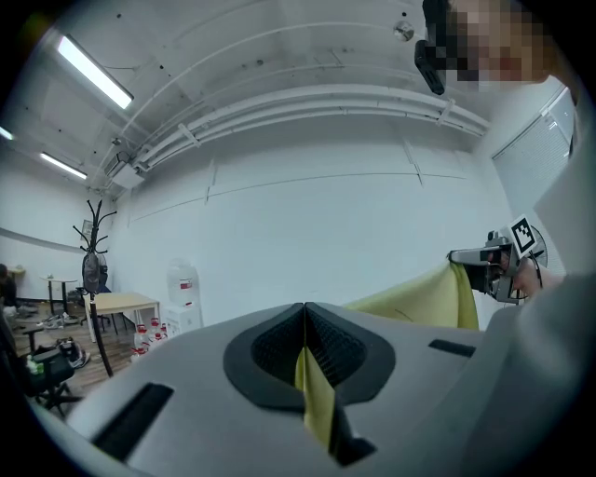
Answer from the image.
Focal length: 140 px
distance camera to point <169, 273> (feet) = 3.6
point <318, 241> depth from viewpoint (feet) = 4.1
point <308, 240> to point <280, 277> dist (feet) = 1.4
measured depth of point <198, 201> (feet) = 5.1
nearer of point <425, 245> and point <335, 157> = point <425, 245>
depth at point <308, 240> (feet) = 4.1
